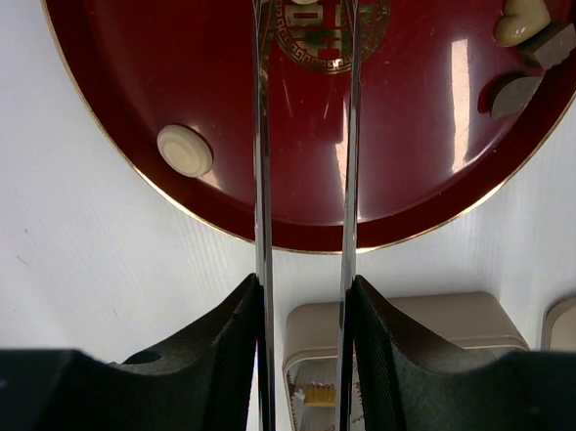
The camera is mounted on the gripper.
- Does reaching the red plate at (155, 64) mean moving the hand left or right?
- Left
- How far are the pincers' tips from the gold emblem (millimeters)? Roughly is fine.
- About 158 millimeters
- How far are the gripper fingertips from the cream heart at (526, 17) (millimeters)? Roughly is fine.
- About 197 millimeters
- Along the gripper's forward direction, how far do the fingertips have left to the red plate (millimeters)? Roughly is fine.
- About 150 millimeters
